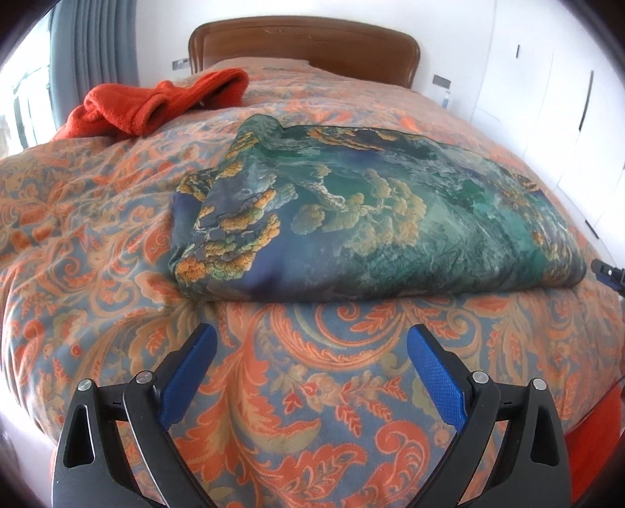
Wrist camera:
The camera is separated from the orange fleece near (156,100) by 0.360 m.
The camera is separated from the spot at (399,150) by 0.263 m.
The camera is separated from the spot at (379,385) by 0.134 m.
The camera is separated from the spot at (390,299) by 0.177 m.
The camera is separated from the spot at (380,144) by 0.271 m.
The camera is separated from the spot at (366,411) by 0.123 m.
